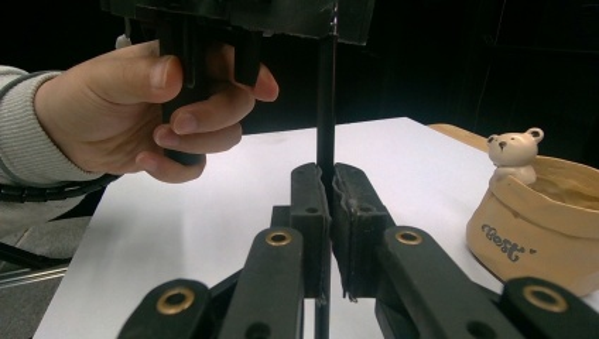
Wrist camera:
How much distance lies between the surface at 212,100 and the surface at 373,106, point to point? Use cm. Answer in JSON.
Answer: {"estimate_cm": 114.1}
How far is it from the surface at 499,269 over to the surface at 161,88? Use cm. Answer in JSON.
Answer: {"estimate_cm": 24.5}
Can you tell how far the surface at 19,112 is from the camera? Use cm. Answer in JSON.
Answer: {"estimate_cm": 17.4}
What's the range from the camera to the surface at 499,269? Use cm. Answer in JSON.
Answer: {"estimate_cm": 21.8}
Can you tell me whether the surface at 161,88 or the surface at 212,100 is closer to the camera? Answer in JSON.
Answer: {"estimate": "surface at 161,88"}
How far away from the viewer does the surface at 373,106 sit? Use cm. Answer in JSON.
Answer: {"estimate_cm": 123.4}
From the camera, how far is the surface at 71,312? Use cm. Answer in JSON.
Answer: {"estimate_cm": 19.8}
